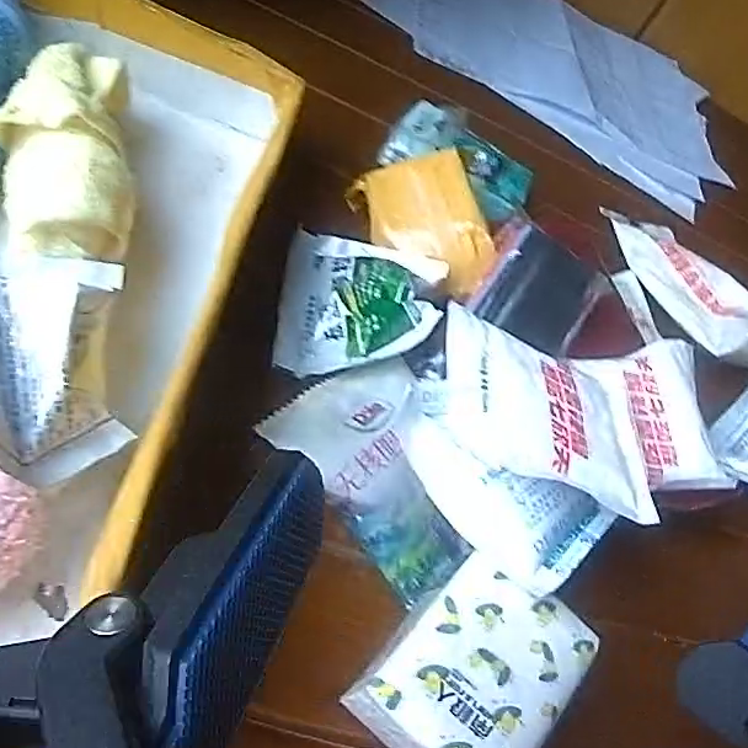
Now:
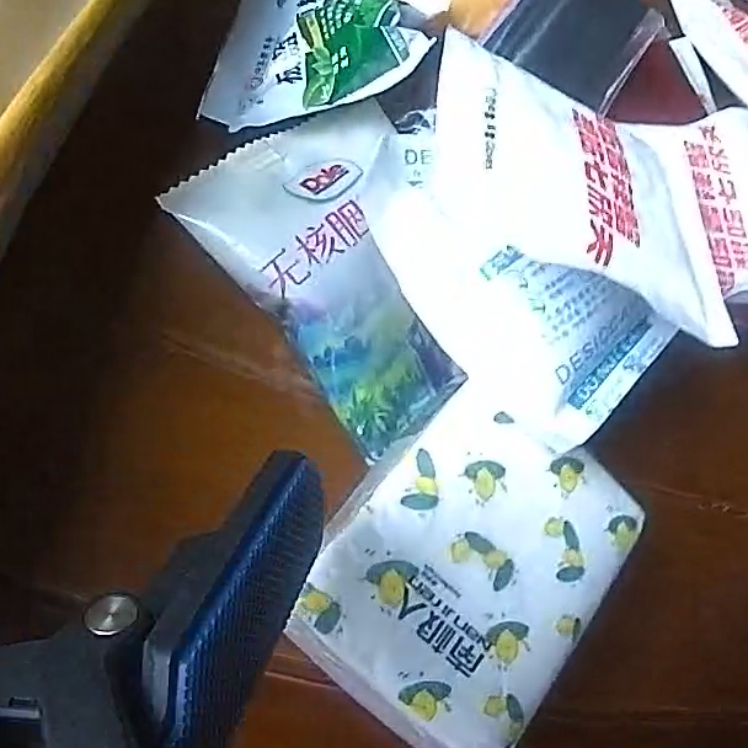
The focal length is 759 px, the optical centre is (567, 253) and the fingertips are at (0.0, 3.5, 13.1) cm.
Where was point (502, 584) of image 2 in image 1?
[503, 682]
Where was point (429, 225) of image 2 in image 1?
[445, 449]
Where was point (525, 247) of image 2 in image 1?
[510, 465]
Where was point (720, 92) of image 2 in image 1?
[659, 316]
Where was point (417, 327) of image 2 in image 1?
[438, 517]
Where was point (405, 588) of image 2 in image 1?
[441, 682]
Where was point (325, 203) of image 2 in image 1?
[371, 432]
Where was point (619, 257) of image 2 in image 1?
[574, 468]
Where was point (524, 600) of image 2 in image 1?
[518, 693]
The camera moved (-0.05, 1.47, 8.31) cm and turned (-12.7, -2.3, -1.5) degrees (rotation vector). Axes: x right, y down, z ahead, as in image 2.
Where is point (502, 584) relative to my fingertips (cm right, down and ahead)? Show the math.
In image 1: (503, 682)
Lens distortion: too large to triangulate
Depth by eye ~ 13.7 cm
Right of the camera ~ -1.3 cm
Down from the camera ~ 6.4 cm
From the fingertips = (right, down, depth) - fingertips = (-1.3, 6.4, 13.7) - (0.0, 3.5, 13.1) = (-1.3, 2.9, 0.6) cm
If I closed now, would that point be between the fingertips? no
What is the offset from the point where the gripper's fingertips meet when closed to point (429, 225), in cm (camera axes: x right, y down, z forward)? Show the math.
In image 1: (445, 449)
Lens distortion: too large to triangulate
Depth by eye ~ 16.9 cm
Right of the camera = (x - centre x) * depth / focal length = (429 - 567) * 16.9 / 759 = -3.1 cm
Down from the camera = (y - centre y) * depth / focal length = (225 - 253) * 16.9 / 759 = -0.6 cm
From the fingertips = (right, down, depth) - fingertips = (-3.1, -0.6, 16.9) - (0.0, 3.5, 13.1) = (-3.1, -4.1, 3.8) cm
If I closed now, would that point be between the fingertips? no
